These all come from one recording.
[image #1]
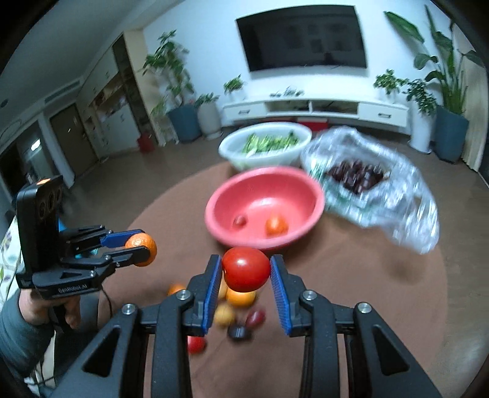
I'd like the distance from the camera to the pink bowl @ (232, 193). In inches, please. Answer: 14.2 inches
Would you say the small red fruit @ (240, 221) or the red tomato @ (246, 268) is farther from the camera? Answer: the small red fruit
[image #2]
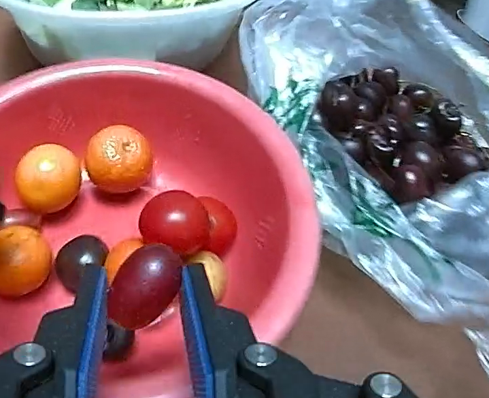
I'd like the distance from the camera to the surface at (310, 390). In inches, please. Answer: 3.0 inches
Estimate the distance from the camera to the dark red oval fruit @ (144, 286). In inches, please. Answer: 4.5 inches
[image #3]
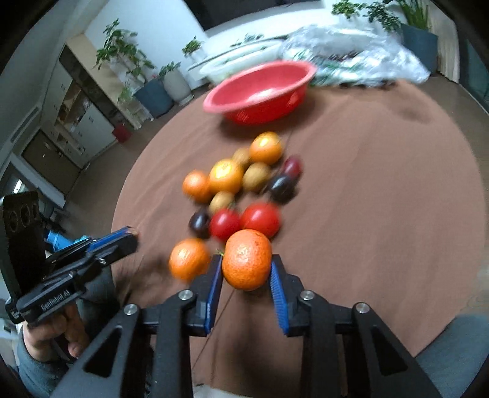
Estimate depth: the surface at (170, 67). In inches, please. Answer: 62.0 inches
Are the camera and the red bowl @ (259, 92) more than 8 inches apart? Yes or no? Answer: yes
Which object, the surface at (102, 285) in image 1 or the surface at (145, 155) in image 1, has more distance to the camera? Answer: the surface at (145, 155) in image 1
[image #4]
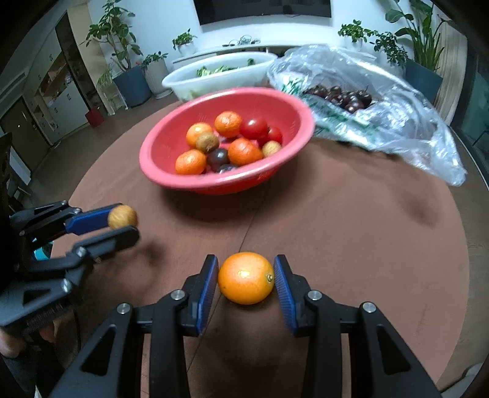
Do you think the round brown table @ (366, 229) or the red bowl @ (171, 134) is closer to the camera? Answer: the round brown table
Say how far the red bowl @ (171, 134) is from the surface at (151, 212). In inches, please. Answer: 4.2 inches
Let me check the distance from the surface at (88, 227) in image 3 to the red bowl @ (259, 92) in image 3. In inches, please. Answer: 90.8 inches
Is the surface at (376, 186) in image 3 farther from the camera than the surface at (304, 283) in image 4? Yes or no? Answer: yes
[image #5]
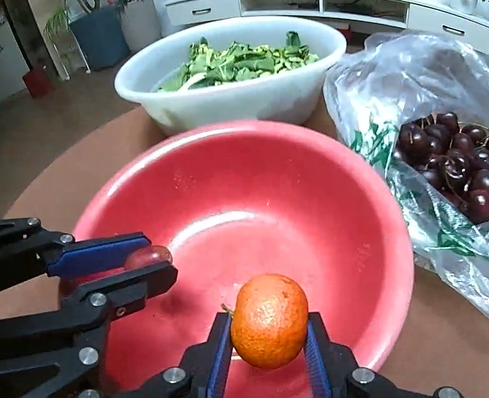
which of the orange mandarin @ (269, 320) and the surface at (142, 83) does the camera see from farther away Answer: the surface at (142, 83)
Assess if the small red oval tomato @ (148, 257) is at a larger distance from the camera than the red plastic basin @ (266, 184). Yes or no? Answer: no
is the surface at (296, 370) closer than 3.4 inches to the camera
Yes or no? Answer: no
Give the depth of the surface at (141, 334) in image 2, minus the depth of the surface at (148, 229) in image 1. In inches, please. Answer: -8.2 inches
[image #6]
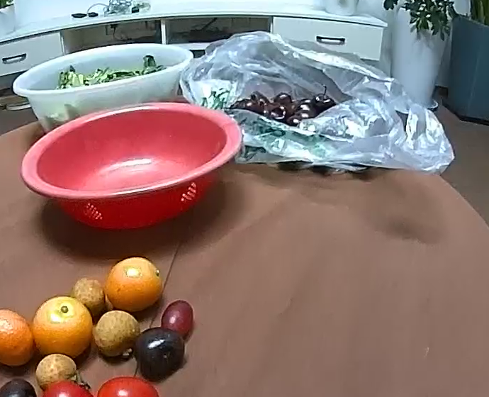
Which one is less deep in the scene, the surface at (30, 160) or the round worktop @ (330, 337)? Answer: the round worktop @ (330, 337)
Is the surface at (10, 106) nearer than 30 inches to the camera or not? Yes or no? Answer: no
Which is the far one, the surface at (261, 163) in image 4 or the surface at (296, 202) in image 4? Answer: the surface at (296, 202) in image 4
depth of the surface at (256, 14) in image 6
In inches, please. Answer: 75.3 inches
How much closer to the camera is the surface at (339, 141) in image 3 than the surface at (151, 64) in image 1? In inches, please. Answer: 53.3 inches
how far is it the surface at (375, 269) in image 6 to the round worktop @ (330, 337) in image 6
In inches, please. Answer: 3.3 inches
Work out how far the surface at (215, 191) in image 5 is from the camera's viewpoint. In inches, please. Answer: 8.6 inches
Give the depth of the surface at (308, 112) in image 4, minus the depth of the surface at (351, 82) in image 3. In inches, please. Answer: -2.5 inches
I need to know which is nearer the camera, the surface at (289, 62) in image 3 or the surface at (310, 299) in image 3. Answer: the surface at (310, 299) in image 3
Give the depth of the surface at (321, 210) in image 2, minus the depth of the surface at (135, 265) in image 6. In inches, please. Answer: -2.0 inches
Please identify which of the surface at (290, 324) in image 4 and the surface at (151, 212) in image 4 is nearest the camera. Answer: the surface at (290, 324) in image 4
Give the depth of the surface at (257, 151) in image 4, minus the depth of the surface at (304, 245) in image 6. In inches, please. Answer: -6.2 inches
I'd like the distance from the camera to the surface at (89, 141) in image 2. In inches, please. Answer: 8.8 inches
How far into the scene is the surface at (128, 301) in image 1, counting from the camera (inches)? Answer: 10.2 inches
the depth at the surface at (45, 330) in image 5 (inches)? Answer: 3.0 inches
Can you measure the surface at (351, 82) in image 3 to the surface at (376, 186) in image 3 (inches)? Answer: 9.1 inches
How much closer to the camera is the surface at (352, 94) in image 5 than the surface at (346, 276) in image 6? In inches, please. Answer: 4.7 inches
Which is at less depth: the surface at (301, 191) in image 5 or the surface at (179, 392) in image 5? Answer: the surface at (179, 392) in image 5
